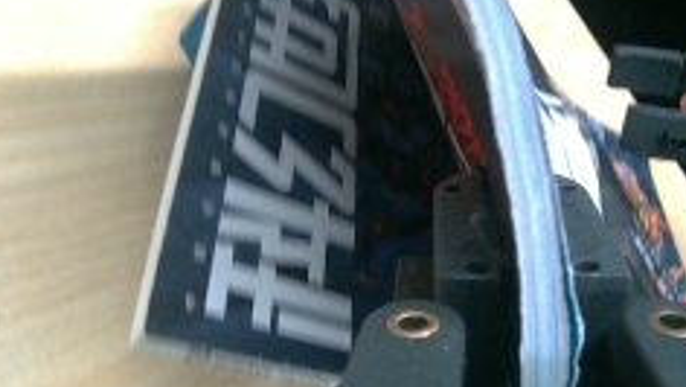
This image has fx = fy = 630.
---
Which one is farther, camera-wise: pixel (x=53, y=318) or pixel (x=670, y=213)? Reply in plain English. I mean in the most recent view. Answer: That's pixel (x=670, y=213).
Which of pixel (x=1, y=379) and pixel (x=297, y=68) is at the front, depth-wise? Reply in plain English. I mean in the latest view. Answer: Pretty sure it's pixel (x=1, y=379).
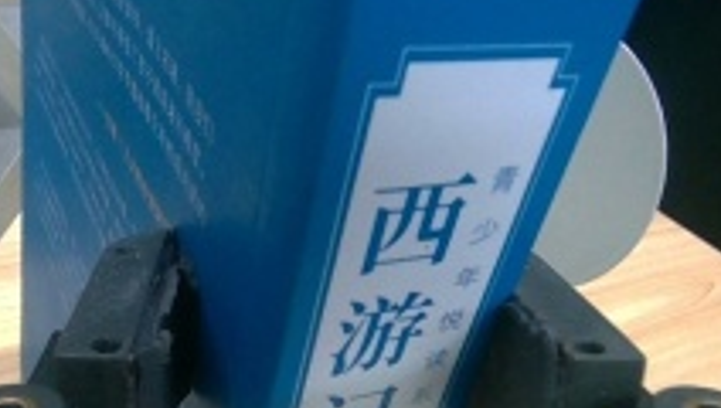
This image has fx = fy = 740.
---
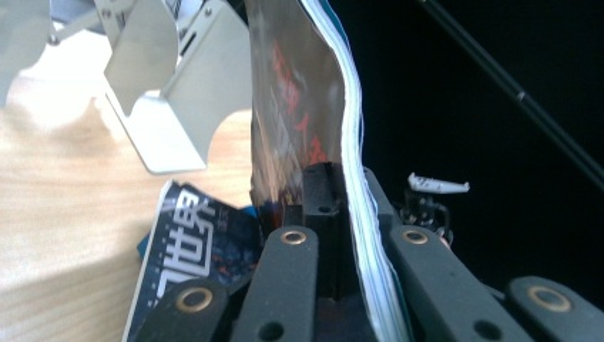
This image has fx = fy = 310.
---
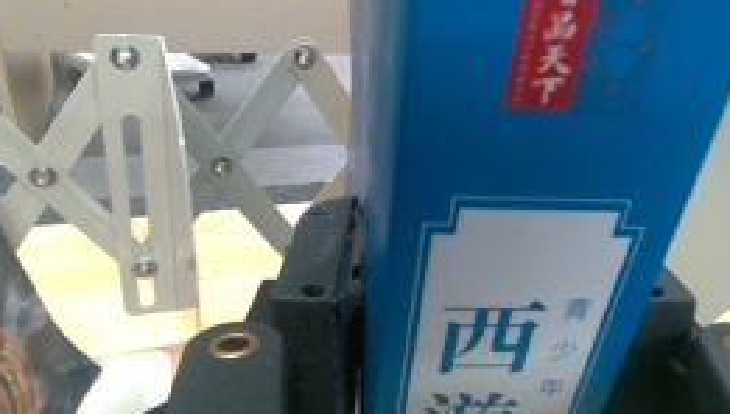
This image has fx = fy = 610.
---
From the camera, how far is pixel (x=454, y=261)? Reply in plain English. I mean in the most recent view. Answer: It's about 6.4cm away.
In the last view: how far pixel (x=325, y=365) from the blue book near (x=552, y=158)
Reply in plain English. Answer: Roughly 4.0cm.
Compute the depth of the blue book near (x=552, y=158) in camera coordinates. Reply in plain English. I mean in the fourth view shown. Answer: Around 5.7cm.
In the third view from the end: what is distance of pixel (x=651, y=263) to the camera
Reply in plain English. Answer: About 46.3cm from the camera.
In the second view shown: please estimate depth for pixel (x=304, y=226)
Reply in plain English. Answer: Pixel (x=304, y=226) sits about 6.3cm away.
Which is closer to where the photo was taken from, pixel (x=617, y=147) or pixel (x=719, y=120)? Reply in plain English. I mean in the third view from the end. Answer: It's pixel (x=617, y=147).
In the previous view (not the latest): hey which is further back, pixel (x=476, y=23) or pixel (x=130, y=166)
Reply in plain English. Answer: It's pixel (x=476, y=23).
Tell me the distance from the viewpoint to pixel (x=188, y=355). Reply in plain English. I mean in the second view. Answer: It's roughly 8.3cm from the lens.
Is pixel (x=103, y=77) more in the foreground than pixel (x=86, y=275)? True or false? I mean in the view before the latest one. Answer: False
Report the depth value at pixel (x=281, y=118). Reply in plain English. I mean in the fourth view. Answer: It's 194.3cm away.
